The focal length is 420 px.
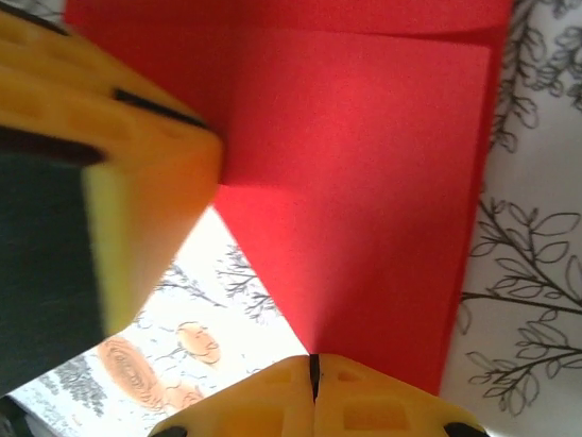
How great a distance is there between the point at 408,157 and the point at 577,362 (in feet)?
0.150

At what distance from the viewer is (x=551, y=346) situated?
7.0 cm

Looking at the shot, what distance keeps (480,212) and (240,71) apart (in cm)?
5.1

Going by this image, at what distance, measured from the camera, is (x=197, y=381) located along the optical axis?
14.4 cm

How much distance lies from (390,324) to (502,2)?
0.060m

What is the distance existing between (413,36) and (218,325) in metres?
0.094

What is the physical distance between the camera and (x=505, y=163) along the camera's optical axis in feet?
0.205

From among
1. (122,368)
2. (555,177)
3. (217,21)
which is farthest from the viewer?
(122,368)

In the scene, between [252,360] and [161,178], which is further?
[252,360]

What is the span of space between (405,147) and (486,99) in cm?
1.4

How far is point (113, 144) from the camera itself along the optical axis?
61mm

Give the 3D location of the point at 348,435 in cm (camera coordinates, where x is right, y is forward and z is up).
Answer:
(0.9, 6.0, -3.2)

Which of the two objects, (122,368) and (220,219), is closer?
(220,219)

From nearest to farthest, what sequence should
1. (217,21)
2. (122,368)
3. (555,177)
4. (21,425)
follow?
(555,177)
(217,21)
(122,368)
(21,425)

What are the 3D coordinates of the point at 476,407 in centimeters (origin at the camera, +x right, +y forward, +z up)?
(3.9, 8.4, -3.9)

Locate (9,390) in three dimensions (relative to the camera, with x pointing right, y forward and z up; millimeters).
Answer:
(-47, 70, -28)

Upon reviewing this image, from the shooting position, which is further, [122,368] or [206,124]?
[122,368]

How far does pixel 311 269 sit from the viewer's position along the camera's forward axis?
90mm

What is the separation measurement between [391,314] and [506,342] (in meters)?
0.022

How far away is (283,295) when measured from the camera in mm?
99

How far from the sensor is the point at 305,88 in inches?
2.94

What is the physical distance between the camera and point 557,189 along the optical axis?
0.060 metres

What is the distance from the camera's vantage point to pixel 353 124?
0.072 meters
